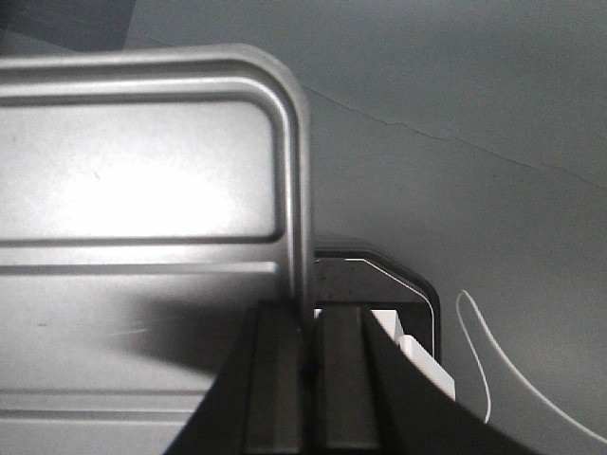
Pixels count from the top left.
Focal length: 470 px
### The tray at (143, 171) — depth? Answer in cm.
11.7

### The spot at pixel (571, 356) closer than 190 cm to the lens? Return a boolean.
true

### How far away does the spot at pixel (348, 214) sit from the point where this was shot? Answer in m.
1.001

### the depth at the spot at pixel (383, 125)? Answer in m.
0.896

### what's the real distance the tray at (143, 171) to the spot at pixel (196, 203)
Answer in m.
0.015

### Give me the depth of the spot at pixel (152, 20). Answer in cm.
102.5

